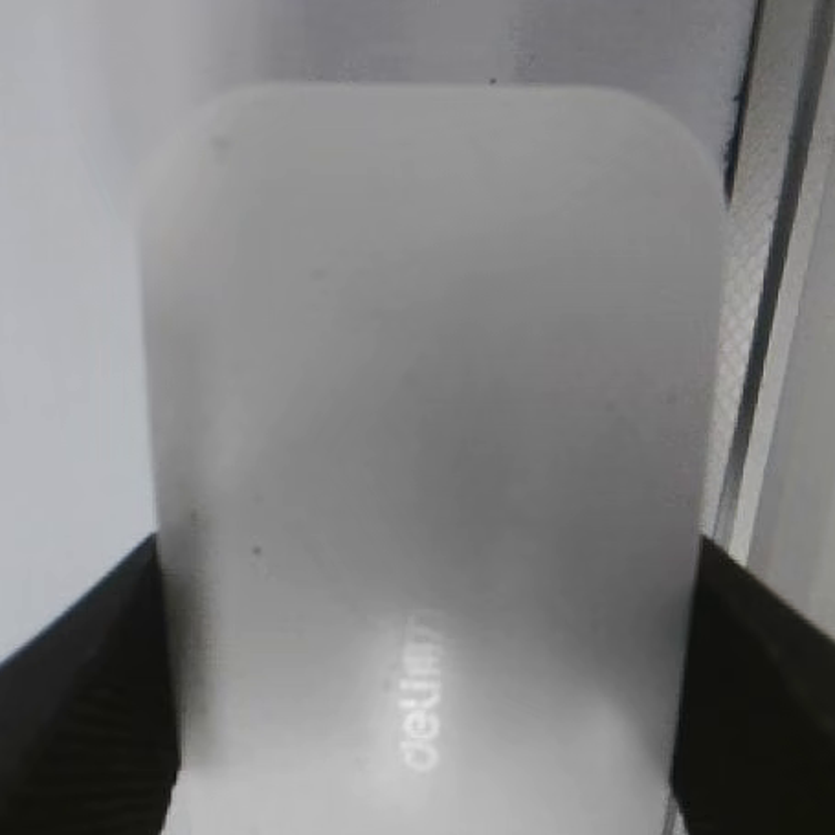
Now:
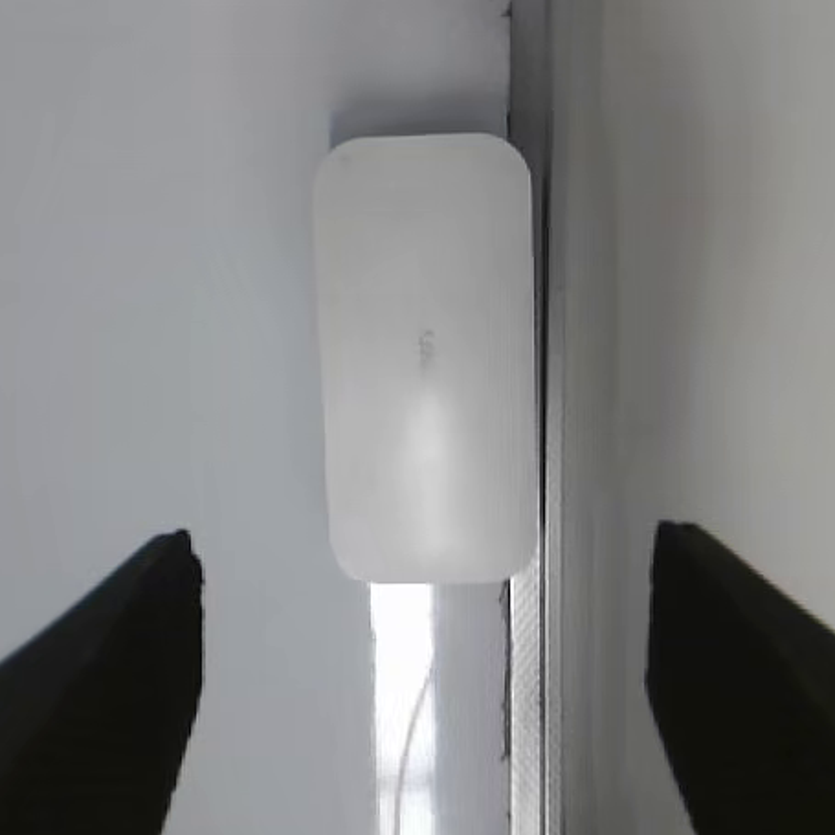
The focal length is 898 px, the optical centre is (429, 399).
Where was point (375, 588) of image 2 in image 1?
hidden
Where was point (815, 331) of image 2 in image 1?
out of view
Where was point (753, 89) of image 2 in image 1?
out of view
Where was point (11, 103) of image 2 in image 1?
out of view
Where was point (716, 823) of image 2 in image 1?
on the gripper
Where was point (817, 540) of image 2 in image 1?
out of view
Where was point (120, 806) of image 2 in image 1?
on the gripper
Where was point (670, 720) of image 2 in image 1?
on the gripper
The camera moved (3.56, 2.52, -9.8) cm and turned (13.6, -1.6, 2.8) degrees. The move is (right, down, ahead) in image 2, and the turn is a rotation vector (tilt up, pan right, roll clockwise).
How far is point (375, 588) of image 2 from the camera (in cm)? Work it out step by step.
Same point in image 1: hidden, so can't triangulate
Depth ≈ 29.5 cm
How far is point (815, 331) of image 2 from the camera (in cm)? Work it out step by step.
Same point in image 1: out of view, so can't triangulate
Depth ≈ 28.7 cm
